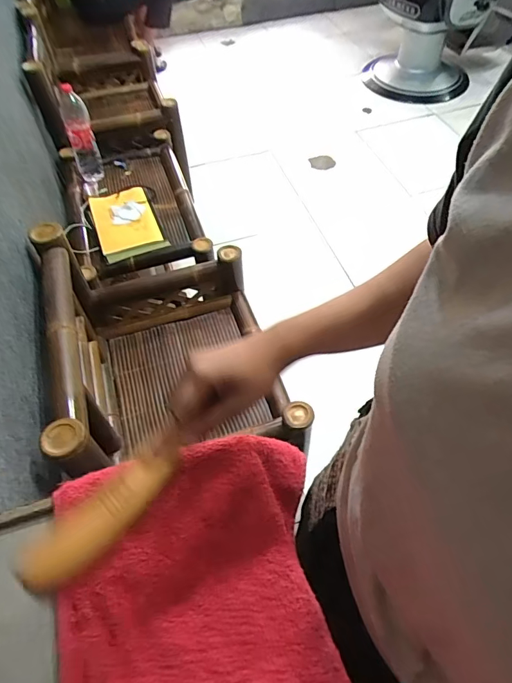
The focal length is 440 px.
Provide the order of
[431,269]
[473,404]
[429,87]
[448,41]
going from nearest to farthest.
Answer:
[473,404] < [431,269] < [448,41] < [429,87]

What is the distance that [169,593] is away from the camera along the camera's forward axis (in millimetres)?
382

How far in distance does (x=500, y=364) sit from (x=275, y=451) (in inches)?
12.67

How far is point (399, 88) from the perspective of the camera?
7.606ft

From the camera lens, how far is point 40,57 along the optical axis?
149.5cm

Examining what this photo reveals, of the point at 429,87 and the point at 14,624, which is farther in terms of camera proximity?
the point at 429,87

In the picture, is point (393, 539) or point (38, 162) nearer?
point (393, 539)

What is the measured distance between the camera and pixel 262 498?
1.405 feet

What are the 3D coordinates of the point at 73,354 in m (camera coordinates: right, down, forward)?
(-0.347, 0.024, 0.836)

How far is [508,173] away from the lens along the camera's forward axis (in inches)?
7.84

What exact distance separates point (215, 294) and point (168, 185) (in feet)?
1.64

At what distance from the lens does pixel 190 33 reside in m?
2.27

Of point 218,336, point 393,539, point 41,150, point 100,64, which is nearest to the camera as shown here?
point 393,539

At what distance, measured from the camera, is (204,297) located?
131.3 cm

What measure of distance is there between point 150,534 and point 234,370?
177 mm

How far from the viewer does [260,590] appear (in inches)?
15.12

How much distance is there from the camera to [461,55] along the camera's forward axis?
7.172 feet

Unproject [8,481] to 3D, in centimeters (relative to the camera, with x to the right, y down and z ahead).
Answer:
(-35.4, 20.0, 62.9)

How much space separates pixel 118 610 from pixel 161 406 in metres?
0.77

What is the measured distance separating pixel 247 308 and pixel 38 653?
0.99 metres

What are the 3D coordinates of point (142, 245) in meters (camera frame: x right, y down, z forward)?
(-0.349, -0.294, 1.356)

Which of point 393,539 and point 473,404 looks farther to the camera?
point 393,539

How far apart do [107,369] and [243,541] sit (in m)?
0.82
